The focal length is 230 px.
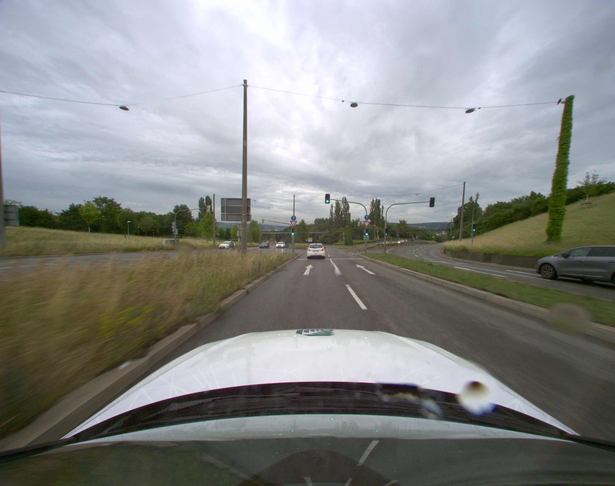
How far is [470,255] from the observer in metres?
23.8

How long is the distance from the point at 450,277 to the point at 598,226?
57.4 ft

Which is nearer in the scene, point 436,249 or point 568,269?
point 568,269

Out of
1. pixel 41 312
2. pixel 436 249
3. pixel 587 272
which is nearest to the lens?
pixel 41 312

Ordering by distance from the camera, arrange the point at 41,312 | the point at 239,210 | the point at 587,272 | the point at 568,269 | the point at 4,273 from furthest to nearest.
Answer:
the point at 239,210
the point at 568,269
the point at 587,272
the point at 4,273
the point at 41,312

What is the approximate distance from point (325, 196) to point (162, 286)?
70.4 feet

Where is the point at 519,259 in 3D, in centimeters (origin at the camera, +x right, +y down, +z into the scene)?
(1523, 127, 1687)

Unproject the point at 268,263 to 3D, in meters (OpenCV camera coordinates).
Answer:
(-2.09, 1.03, 11.16)

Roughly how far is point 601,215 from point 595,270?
57.0 ft

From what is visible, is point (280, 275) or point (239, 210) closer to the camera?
point (280, 275)

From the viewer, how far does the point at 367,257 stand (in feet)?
69.3

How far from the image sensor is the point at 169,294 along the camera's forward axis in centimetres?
455

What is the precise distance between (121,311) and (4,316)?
114cm

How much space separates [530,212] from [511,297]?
5482 cm

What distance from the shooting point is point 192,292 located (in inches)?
214

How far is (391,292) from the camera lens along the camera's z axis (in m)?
6.94

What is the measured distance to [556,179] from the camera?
16.2 m

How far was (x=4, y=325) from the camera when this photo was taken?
8.08 ft

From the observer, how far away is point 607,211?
65.0 ft

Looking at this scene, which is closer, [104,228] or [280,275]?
[280,275]

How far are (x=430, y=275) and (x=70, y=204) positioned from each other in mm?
89666

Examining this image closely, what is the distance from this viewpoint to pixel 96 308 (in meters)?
3.53

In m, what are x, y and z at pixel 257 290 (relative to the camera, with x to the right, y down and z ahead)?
(-1.76, 1.56, 7.48)
